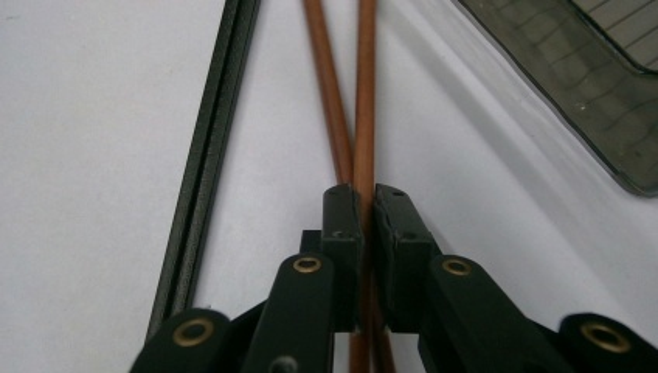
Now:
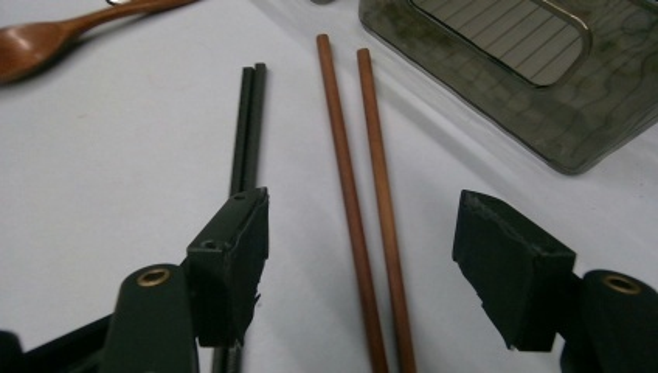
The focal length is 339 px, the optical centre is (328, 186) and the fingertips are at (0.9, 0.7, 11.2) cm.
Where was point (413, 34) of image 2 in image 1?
out of view
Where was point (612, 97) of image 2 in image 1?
out of view
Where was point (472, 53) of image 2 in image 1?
[552, 2]
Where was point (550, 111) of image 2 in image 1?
[638, 102]
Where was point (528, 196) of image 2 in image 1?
[577, 215]
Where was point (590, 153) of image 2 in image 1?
out of view
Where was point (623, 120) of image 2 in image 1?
out of view
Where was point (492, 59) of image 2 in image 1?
[579, 17]
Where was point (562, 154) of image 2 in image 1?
[637, 167]
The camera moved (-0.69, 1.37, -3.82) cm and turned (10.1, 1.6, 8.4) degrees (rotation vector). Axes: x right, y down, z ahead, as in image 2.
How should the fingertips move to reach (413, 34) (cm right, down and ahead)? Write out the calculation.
Same point in image 1: out of view, so can't triangulate
Estimated depth ≈ 17.4 cm
Right of the camera = (x − centre x) × depth ÷ focal length = (413 − 328) × 17.4 ÷ 339 = 4.4 cm
Down from the camera = (y − centre y) × depth ÷ focal length = (34 − 186) × 17.4 ÷ 339 = -7.8 cm
Offset = (right, down, depth) − fingertips = (4.4, -7.8, 17.4) − (0.9, 0.7, 11.2) = (3.5, -8.5, 6.2) cm
Between the fingers? no
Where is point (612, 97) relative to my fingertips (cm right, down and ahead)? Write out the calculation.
Same point in image 1: out of view, so can't triangulate
Estimated depth ≈ 12.2 cm
Right of the camera = (x − centre x) × depth ÷ focal length = (612 − 328) × 12.2 ÷ 339 = 10.2 cm
Down from the camera = (y − centre y) × depth ÷ focal length = (97 − 186) × 12.2 ÷ 339 = -3.2 cm
Offset = (right, down, depth) − fingertips = (10.2, -3.2, 12.2) − (0.9, 0.7, 11.2) = (9.3, -3.9, 1.0) cm
Between the fingers? no
